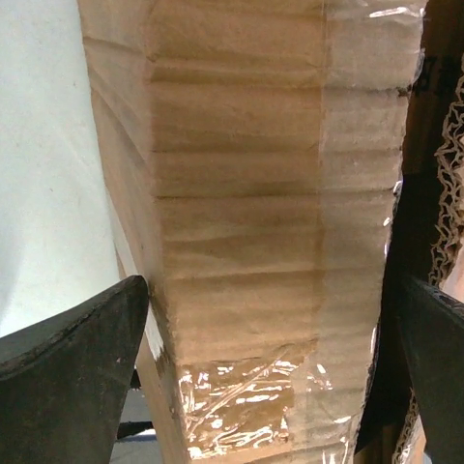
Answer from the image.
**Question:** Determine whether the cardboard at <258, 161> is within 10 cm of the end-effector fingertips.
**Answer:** yes

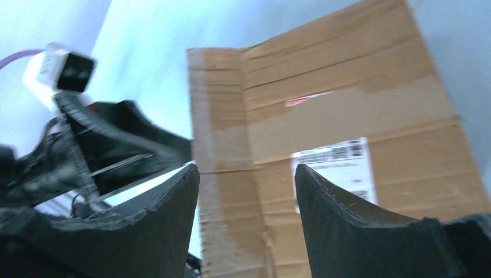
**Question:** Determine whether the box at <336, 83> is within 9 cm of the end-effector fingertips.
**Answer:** no

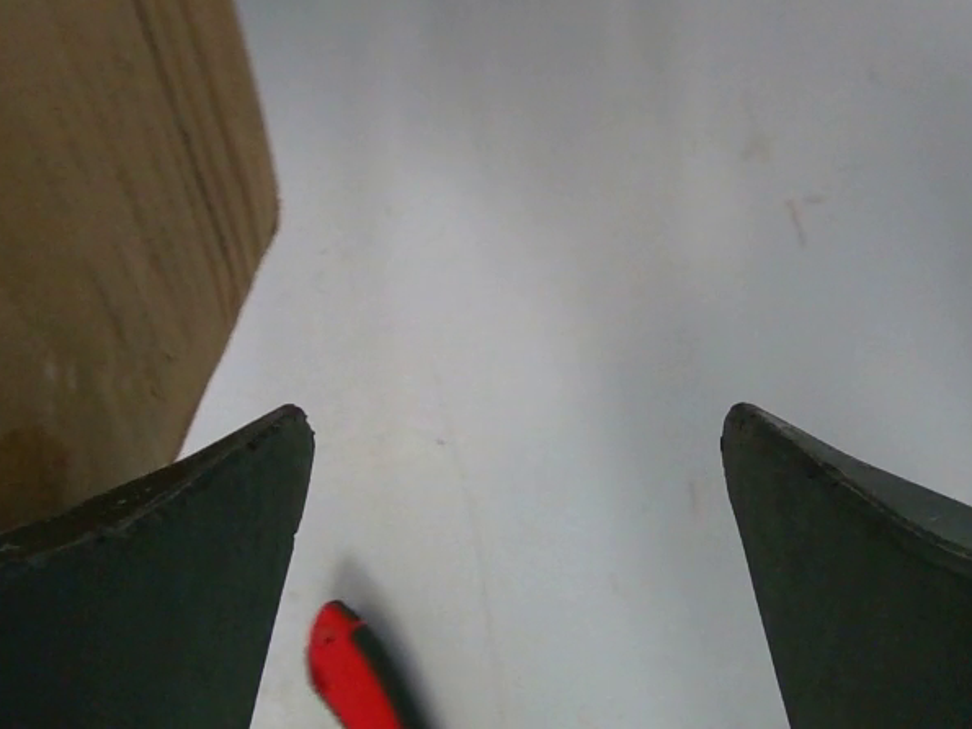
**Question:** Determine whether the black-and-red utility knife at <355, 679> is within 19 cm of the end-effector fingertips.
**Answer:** no

